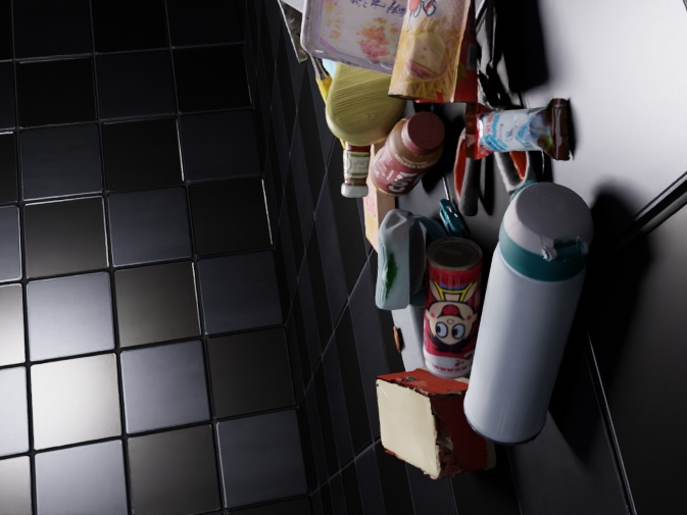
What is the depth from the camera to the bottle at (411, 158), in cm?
99.0
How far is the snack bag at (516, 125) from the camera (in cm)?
69.1
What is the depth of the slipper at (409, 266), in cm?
97.0
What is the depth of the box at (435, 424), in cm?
96.3
